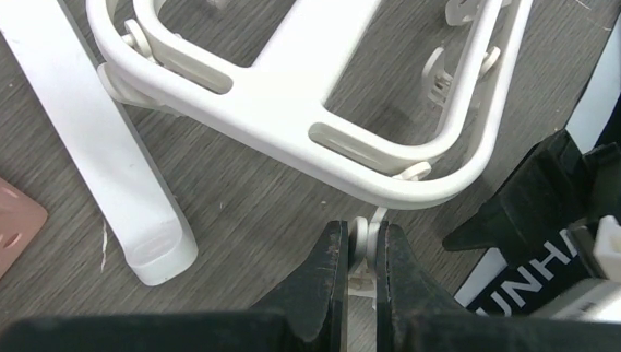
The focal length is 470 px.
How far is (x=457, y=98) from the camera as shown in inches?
5.43

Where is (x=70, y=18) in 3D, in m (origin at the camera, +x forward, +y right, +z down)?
(0.252, -0.120, -0.079)

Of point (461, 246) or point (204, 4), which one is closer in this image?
point (461, 246)

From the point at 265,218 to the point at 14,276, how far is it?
12.4 cm

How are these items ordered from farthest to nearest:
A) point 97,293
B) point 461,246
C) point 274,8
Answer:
1. point 274,8
2. point 97,293
3. point 461,246

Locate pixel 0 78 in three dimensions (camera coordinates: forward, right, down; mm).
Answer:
(257, -156, -49)

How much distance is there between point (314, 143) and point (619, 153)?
5.36 inches

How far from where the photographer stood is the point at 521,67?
0.273m

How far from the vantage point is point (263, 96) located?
135 millimetres

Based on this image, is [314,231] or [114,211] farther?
[314,231]

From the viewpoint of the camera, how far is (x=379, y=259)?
0.109 m

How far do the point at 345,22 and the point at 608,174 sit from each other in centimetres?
12.0

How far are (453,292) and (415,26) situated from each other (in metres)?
0.155

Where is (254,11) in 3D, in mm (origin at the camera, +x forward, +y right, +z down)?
(268, -30, -91)

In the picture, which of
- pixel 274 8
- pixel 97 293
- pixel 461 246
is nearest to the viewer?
pixel 461 246

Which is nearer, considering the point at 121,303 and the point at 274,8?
the point at 121,303

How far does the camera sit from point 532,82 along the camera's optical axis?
27.2 cm

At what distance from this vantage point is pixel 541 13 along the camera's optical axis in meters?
0.278

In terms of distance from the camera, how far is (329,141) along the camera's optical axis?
5.39 inches

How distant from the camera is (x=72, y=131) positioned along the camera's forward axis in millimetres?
237

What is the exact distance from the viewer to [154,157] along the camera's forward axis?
25.7cm

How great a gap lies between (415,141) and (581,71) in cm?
11.7

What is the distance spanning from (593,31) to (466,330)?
31.4 centimetres
